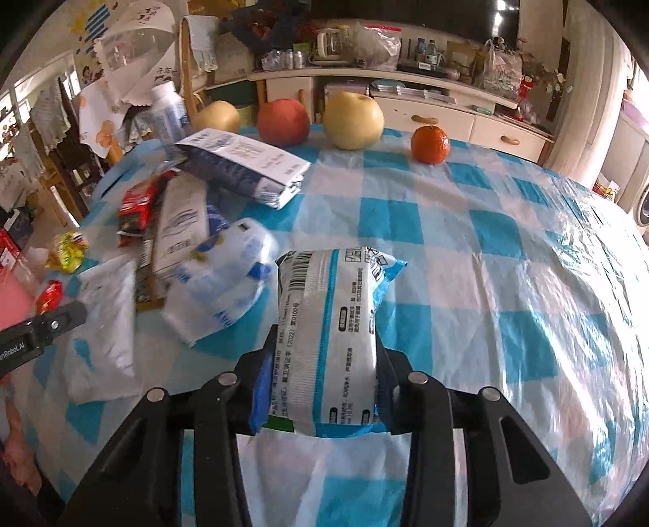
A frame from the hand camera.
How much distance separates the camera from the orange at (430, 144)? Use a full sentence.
The distance between the lens and the orange at (430, 144) is 26 centimeters.

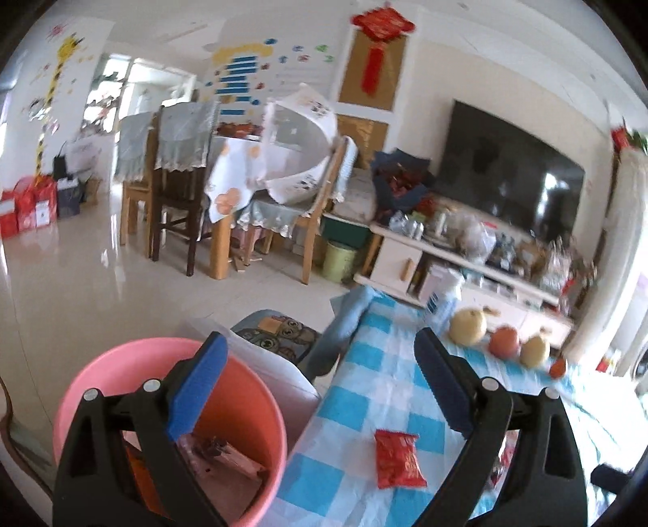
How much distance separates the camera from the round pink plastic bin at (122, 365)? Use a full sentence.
The distance between the lens and the round pink plastic bin at (122, 365) is 18 centimeters.

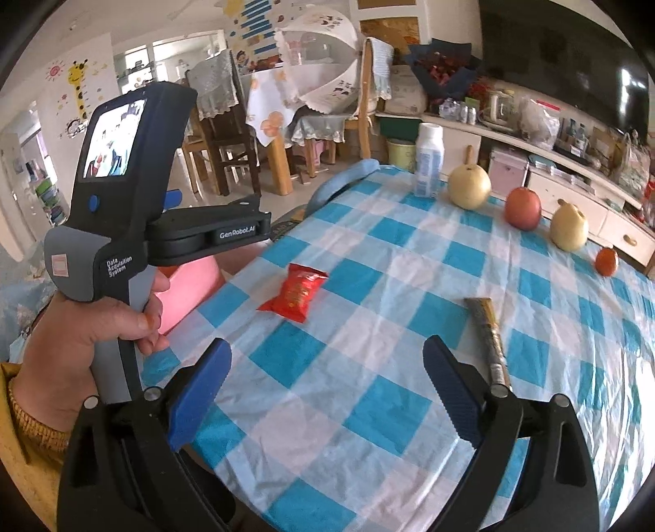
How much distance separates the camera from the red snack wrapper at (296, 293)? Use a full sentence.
The distance between the lens and the red snack wrapper at (296, 293) is 25 centimeters.

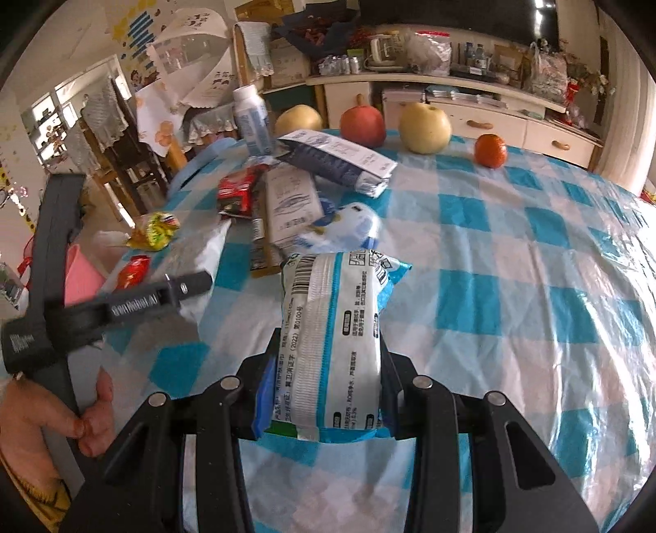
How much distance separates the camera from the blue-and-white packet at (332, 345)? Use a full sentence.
The distance between the lens and the blue-and-white packet at (332, 345) is 9 centimeters.

